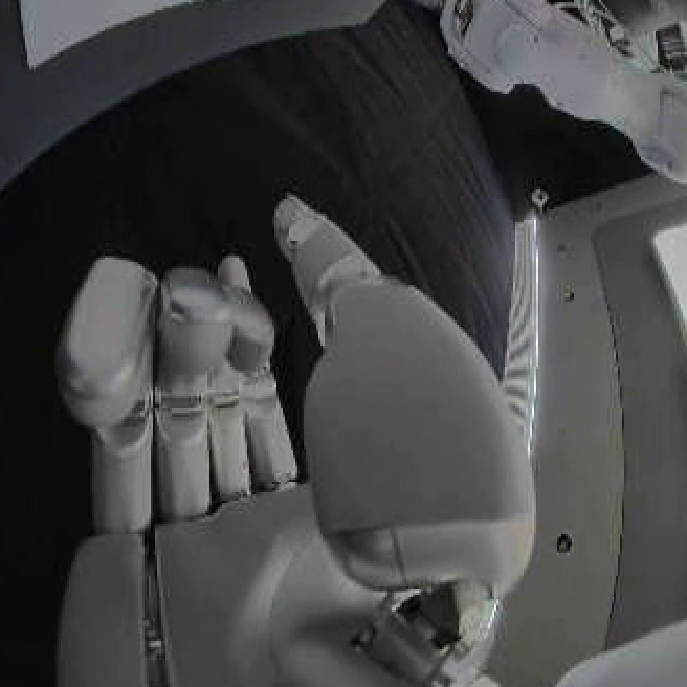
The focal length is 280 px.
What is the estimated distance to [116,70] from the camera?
0.554ft

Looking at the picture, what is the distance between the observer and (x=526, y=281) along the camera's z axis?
2.230 metres

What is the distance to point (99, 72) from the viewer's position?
0.498 feet

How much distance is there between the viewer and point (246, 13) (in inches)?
10.24

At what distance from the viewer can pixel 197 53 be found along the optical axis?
0.261 meters

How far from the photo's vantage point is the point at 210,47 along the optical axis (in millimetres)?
270

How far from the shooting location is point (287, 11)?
321 millimetres

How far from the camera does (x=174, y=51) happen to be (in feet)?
0.728

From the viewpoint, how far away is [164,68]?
0.232 meters
